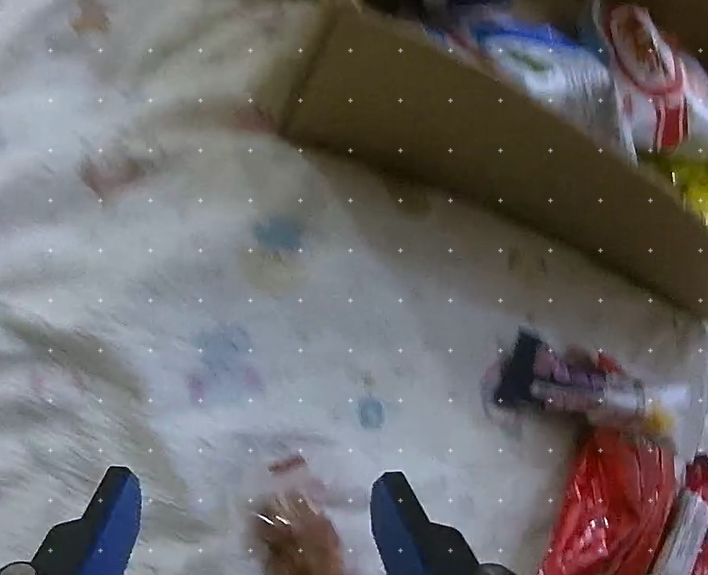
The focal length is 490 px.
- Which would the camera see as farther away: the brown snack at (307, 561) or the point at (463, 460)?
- The point at (463, 460)
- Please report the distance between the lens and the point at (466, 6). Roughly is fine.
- About 18 centimeters
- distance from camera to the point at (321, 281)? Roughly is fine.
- About 17 centimeters
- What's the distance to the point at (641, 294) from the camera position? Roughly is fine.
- About 23 centimeters
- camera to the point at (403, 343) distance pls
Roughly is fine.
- About 17 centimeters
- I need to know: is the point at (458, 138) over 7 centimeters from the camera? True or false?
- True
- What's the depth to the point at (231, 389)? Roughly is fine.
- About 14 centimeters
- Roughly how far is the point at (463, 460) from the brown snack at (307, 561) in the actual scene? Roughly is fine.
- About 7 centimeters
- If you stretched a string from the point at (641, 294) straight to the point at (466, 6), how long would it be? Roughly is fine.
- About 16 centimeters
